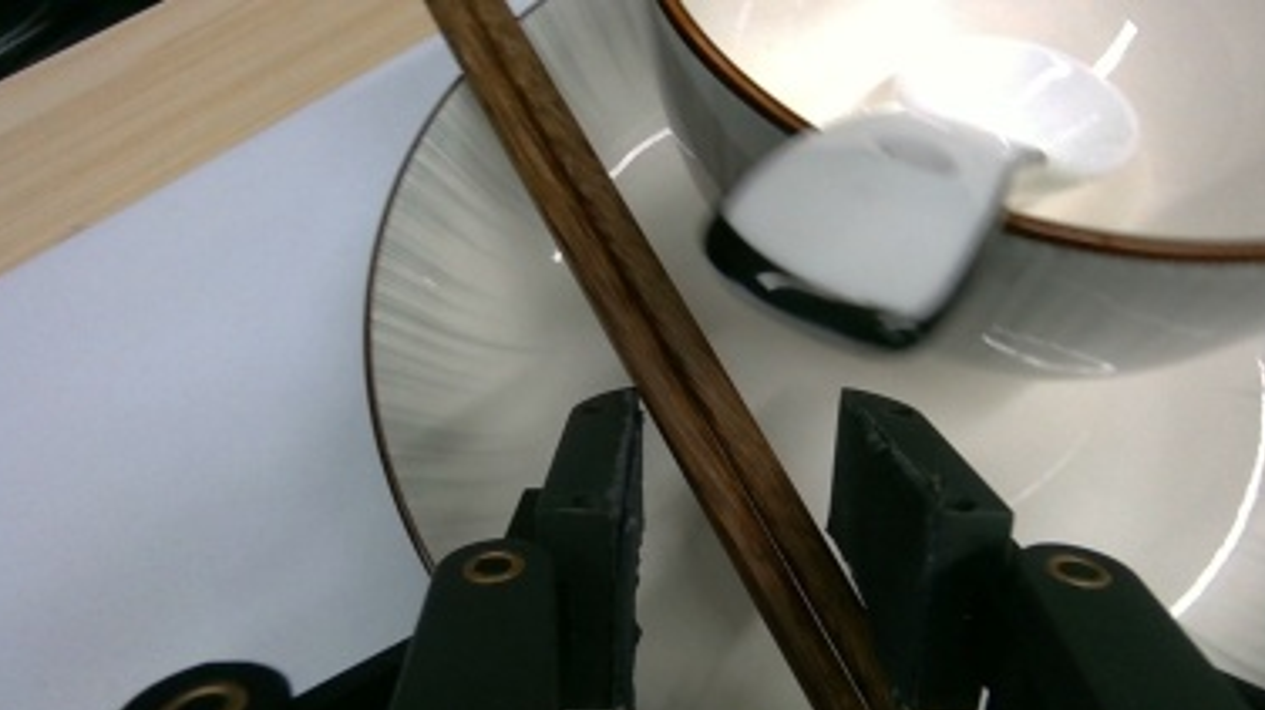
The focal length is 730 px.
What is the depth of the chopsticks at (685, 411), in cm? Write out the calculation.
Real size ≈ 1.0 cm
Edges: (660, 426), (730, 386)
Size in the image = √((730 − 660)² + (426 − 386)²) = 81 px
Distance from the camera = focal length × real size ÷ size in the image = 730 × 1.0 ÷ 81 = 9.0 cm
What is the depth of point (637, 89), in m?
0.152
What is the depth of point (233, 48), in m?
0.202
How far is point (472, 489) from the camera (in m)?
0.118
